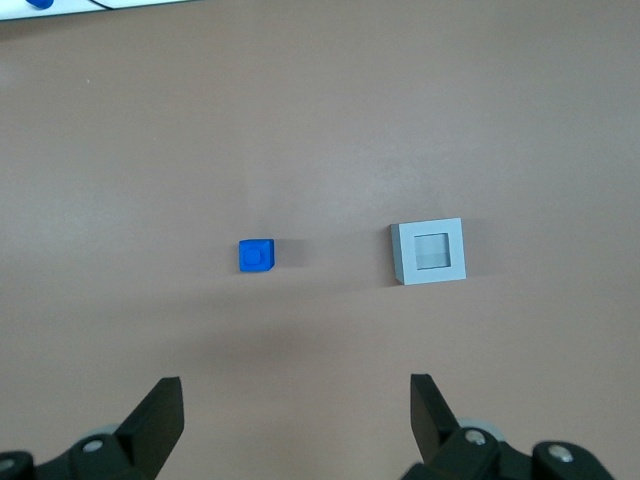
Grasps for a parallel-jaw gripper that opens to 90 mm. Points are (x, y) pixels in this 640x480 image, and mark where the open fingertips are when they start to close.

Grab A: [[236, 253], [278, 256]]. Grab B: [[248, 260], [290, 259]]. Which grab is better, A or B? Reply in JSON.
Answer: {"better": "A", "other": "finger_hits_object"}

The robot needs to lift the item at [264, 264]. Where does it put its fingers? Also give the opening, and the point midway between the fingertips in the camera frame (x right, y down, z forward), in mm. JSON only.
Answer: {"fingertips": [[236, 254], [278, 254]], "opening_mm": 66, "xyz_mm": [-103, 22, 597]}

